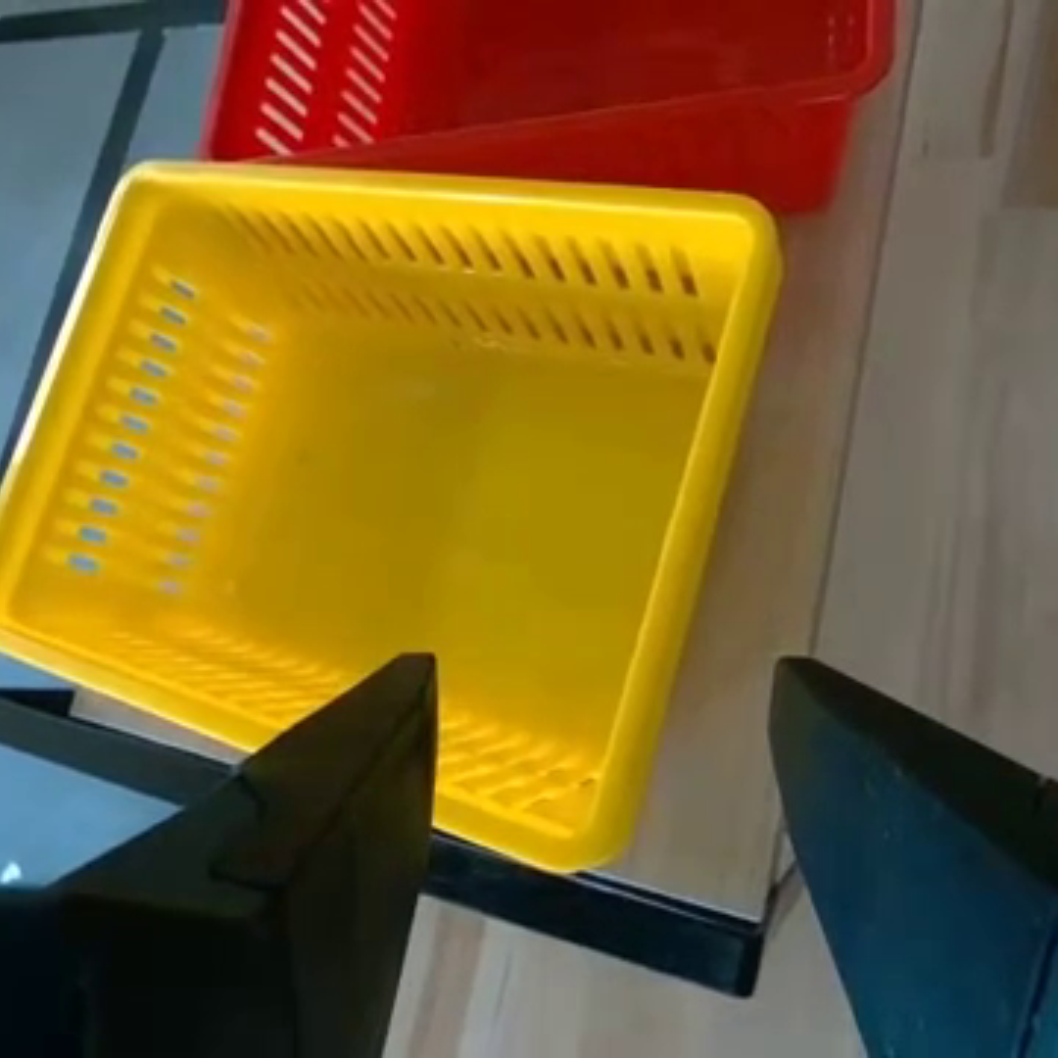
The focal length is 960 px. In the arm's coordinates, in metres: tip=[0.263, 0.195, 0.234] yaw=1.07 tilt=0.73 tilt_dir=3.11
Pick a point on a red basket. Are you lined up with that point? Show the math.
Red basket: at (747, 107)
Going straight down, the gripper lands at: (838, 783)
Gap right in the image ≈ 0.010 m (measured parallel to the ground, though from here the point appears left of the landing spot)
Gap up in the image ≈ 0.142 m
Image right, in the arm's axes = (cos(yaw), sin(yaw)) = (cos(1.07), sin(1.07)) = (0.480, 0.877)
Image up, in the arm's axes = (-sin(yaw), cos(yaw)) = (-0.877, 0.480)
Move = gap right * image right + gap up * image up = 0.010 * (0.480, 0.877) + 0.142 * (-0.877, 0.480) = (-0.120, 0.077) m
New position = tip + move = (0.263, 0.195) + (-0.120, 0.077) = (0.143, 0.272) m
Length of the move = sqrt((-0.120)^2 + 0.077^2) = 0.143 m
Lined up (within 0.02 m)? 0.143 >= 0.02, so no
